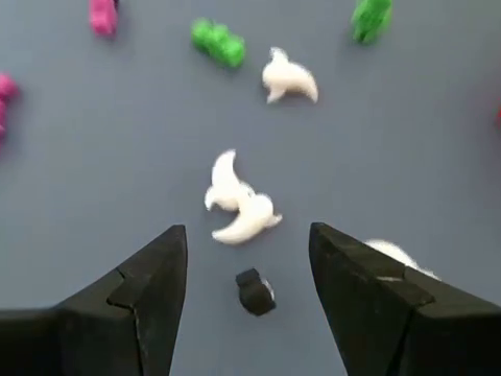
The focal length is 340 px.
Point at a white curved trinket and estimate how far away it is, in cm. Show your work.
Location: (286, 76)
Edges: (262, 75), (311, 74)
Apparent size = sqrt((311 - 262)^2 + (75 - 74)^2) = 49 px
True size ≈ 2.6 cm
Distance from the camera = focal length * true size / apparent size = 340 * 2.6 / 49 = 18.0 cm
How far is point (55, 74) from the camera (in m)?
0.200
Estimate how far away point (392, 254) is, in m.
0.157
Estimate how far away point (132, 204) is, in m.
0.177
